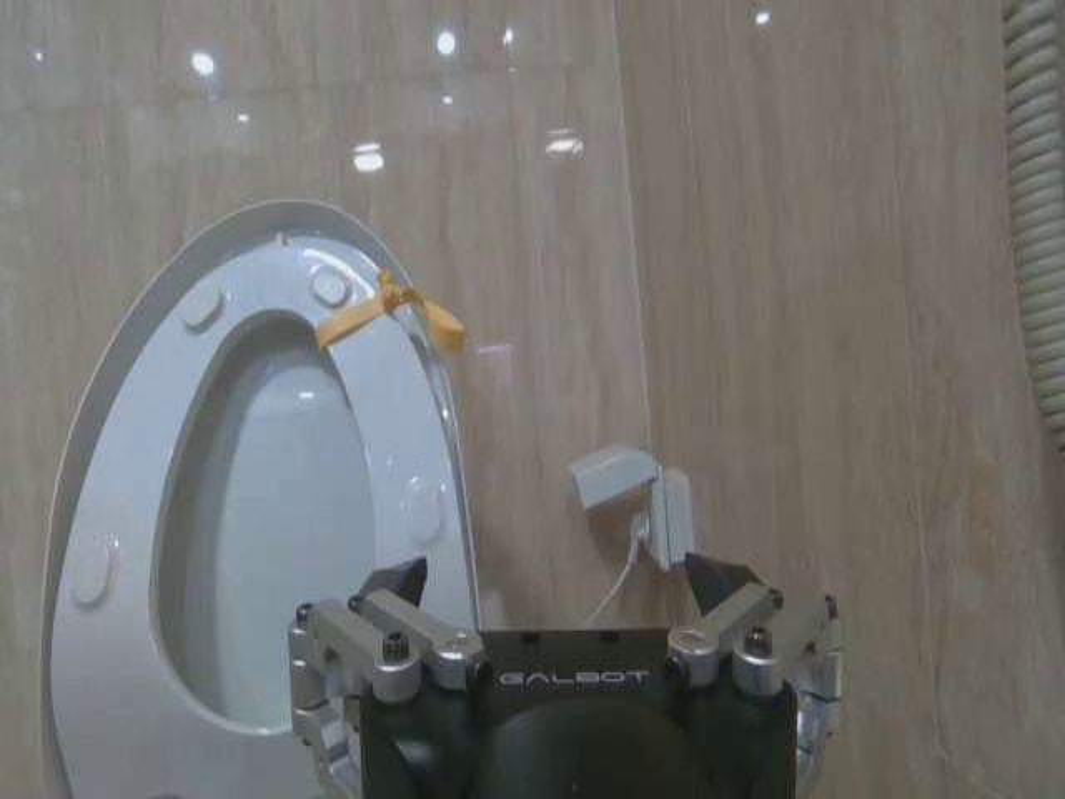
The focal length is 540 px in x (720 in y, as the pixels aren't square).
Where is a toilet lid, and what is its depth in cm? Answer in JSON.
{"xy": [245, 470], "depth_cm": 55.6}
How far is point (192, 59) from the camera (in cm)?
82.6
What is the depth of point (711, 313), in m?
0.70
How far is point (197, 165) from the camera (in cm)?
82.5
